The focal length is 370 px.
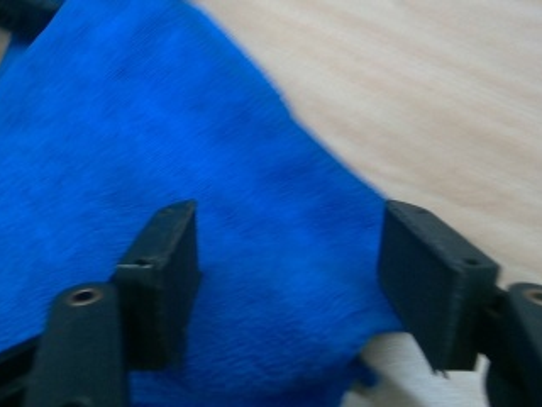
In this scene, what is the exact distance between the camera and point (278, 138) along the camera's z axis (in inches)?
5.33

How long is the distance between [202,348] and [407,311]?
50 millimetres

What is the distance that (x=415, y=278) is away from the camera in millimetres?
81

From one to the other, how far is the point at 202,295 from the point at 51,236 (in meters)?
0.063

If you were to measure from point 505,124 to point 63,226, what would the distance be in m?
0.174

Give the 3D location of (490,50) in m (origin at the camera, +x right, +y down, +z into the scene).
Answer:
(0.102, -0.071, 0.173)

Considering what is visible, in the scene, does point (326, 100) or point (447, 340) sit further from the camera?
point (326, 100)

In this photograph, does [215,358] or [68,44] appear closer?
[215,358]

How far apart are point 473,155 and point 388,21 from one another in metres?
0.087

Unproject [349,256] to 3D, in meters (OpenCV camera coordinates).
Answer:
(0.023, 0.016, 0.109)

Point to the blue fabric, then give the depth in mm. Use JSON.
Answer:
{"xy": [154, 128], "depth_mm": 152}

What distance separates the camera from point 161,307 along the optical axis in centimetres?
6.8

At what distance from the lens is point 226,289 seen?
0.327 feet

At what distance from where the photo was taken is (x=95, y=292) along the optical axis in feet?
0.213

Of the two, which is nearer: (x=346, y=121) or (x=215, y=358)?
(x=215, y=358)

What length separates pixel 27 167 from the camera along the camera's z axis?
145 millimetres

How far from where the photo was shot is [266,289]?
0.323ft

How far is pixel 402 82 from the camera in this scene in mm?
167
